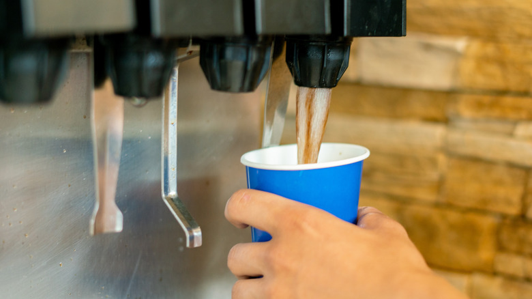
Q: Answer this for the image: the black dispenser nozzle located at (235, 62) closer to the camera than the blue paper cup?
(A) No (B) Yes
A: (B) Yes
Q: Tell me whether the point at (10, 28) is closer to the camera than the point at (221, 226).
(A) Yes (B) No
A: (A) Yes
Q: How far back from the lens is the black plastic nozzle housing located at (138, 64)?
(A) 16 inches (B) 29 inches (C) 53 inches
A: (A) 16 inches
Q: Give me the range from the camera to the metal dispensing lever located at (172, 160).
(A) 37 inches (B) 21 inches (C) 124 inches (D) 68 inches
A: (B) 21 inches
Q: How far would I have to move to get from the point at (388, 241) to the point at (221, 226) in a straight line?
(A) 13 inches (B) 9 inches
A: (B) 9 inches
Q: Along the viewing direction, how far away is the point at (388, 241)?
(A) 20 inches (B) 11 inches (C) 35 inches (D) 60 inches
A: (A) 20 inches
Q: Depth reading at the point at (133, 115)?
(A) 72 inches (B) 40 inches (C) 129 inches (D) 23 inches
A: (D) 23 inches
